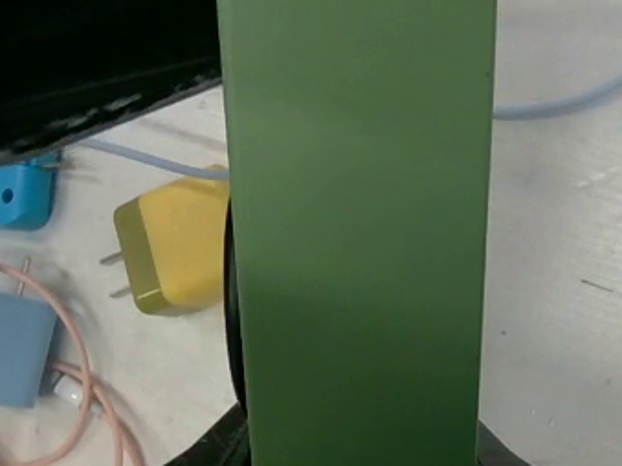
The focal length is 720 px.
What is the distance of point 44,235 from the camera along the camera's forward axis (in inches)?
12.08

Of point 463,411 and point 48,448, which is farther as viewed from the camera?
point 48,448

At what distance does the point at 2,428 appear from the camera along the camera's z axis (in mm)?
302

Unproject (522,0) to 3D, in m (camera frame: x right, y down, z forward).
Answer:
(0.068, -0.074, 0.238)

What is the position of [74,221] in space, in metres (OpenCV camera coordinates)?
(-0.095, -0.004, 0.301)

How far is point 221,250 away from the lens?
0.24m

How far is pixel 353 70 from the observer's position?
0.08 meters

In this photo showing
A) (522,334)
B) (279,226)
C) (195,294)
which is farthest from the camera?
(195,294)

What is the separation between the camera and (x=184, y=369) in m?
0.27

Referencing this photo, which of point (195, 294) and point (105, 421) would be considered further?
point (105, 421)

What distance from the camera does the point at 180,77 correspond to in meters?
0.13

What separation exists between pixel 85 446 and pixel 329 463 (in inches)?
8.85

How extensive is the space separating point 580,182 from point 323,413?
163 mm

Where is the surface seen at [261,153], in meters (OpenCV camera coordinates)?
(-0.005, -0.008, 0.078)

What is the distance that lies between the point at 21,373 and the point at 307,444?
8.61 inches

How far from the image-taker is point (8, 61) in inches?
4.47

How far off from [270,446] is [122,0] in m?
0.07

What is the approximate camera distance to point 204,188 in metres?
0.25

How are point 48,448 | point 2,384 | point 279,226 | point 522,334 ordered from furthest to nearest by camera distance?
point 48,448 → point 2,384 → point 522,334 → point 279,226

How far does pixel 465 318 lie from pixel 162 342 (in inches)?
8.28

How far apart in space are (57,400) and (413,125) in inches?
10.05

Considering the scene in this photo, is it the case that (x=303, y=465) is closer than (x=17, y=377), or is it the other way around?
(x=303, y=465)

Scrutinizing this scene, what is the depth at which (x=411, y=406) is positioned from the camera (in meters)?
0.08
